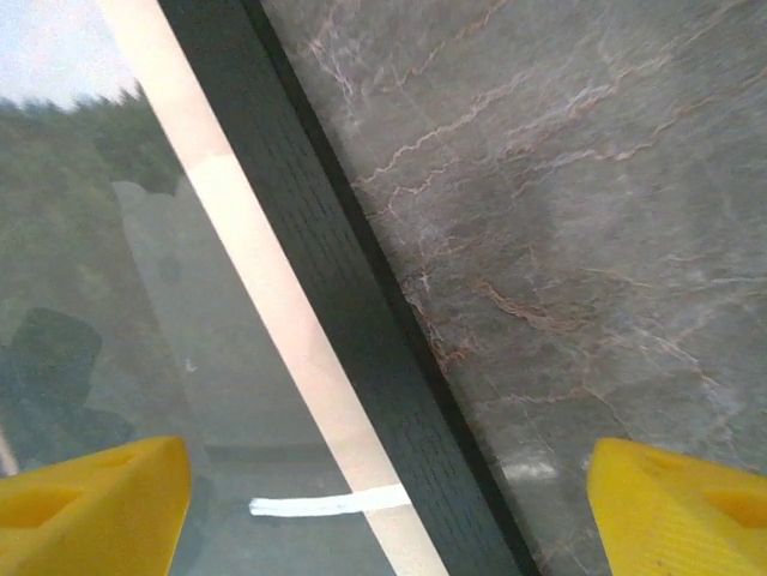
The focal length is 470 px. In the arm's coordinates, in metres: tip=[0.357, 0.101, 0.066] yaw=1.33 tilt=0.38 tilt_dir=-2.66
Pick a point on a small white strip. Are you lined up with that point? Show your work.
Small white strip: at (331, 504)
Where the gripper would land: (428, 382)
Offset right in the picture ≈ -0.033 m
Offset up in the picture ≈ -0.048 m
Picture right, in the arm's axes = (cos(yaw), sin(yaw)) = (cos(1.33), sin(1.33)) = (0.238, 0.971)
Picture up, in the arm's axes = (-sin(yaw), cos(yaw)) = (-0.971, 0.238)
Move = offset right * picture right + offset up * picture up = -0.033 * (0.238, 0.971) + (-0.048) * (-0.971, 0.238) = (0.039, -0.043) m
New position = tip + move = (0.357, 0.101) + (0.039, -0.043) = (0.396, 0.058) m
Distance to move = sqrt(0.039^2 + (-0.043)^2) = 0.058 m
Lined up (within 0.02 m)? 0.058 >= 0.02, so no
